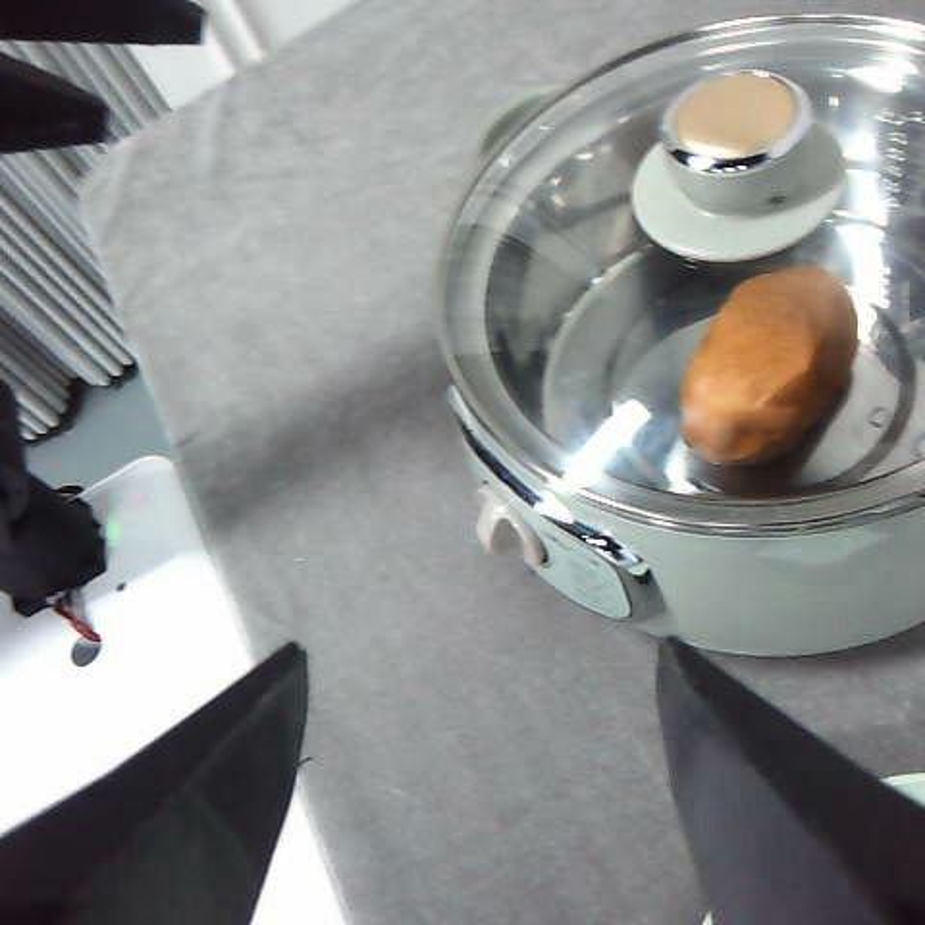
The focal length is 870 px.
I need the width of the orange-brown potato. Close to 2.4 inches.
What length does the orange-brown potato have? 3.5 inches.
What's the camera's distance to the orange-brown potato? Depth: 13.1 inches.
